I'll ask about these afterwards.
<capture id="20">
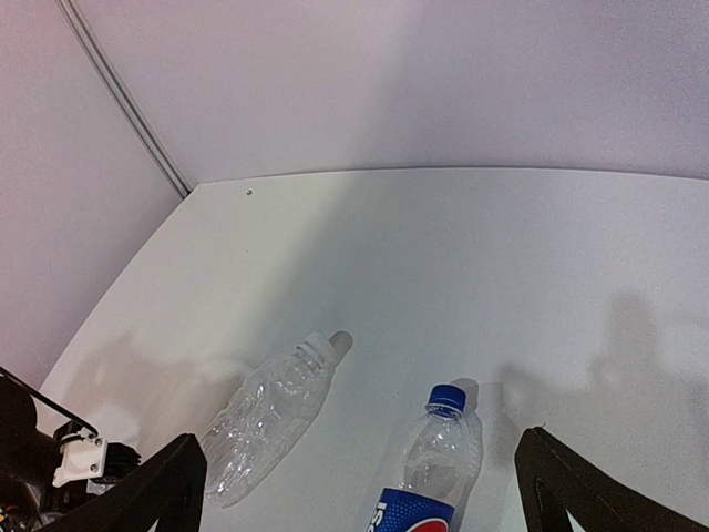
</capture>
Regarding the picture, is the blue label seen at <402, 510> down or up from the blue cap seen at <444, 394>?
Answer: down
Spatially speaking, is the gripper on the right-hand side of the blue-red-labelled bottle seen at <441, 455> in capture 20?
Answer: no
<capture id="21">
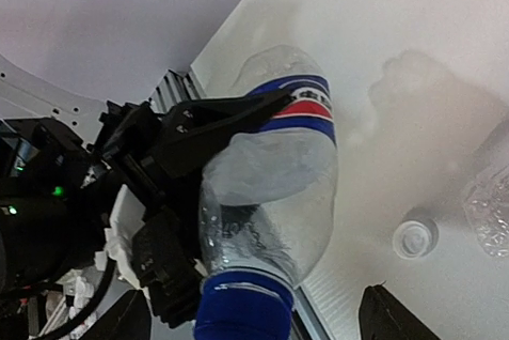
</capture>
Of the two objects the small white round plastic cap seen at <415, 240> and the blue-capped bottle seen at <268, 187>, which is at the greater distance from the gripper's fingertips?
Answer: small white round plastic cap
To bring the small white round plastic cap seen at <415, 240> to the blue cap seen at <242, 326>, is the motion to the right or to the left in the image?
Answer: left
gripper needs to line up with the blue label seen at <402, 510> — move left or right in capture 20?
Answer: right
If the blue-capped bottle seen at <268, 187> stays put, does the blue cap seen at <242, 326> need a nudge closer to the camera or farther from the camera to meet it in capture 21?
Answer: farther
